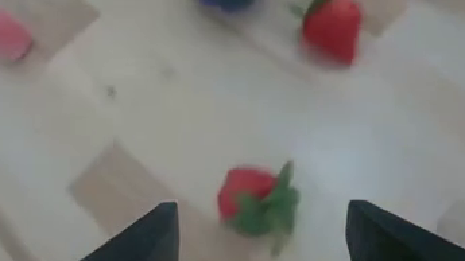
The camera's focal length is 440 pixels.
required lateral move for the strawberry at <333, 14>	Right.
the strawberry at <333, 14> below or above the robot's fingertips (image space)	Above.
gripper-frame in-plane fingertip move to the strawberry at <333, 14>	4.6 cm to the right / 3.9 cm up.
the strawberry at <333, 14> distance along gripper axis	13.5 cm.
